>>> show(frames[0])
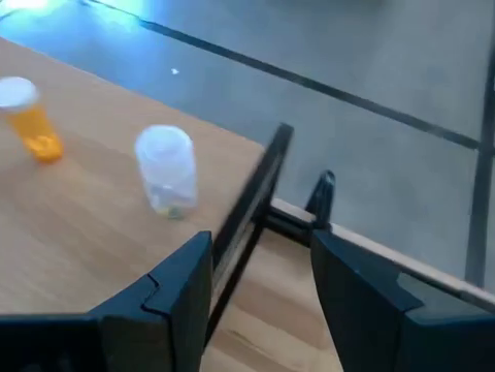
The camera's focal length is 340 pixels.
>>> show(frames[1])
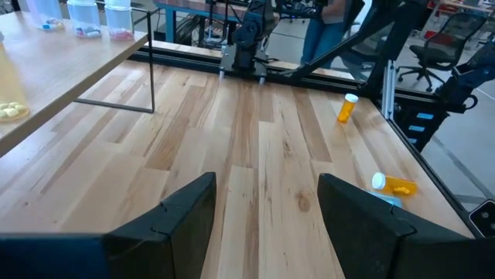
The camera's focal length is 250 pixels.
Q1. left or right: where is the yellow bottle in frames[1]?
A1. right

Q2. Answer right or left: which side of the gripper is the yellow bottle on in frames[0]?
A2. left

